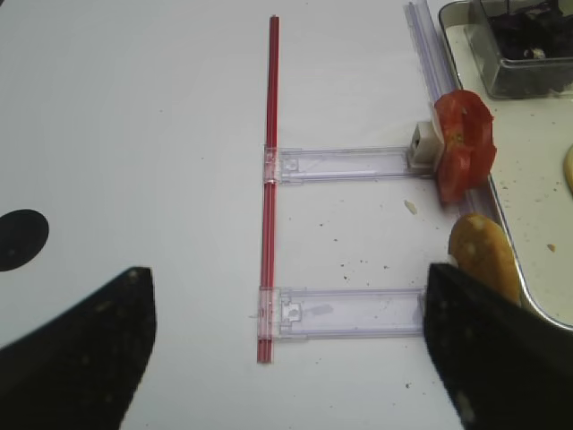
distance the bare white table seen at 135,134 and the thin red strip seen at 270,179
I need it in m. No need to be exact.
~0.15 meters
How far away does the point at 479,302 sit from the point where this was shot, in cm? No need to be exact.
~9 centimeters
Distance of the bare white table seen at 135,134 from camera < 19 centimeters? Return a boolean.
False
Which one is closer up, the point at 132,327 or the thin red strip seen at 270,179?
The point at 132,327
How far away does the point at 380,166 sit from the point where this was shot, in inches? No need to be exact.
~16 inches
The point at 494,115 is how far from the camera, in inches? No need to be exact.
~17 inches
